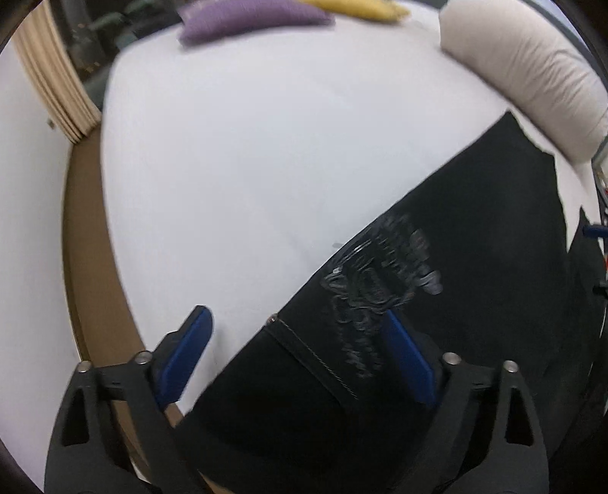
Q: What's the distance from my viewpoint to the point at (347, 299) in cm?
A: roughly 12.1 centimeters
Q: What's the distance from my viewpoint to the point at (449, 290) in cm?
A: roughly 11.5 centimeters
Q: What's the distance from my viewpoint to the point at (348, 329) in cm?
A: roughly 11.5 centimeters
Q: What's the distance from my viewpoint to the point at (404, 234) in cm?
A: roughly 12.8 centimeters
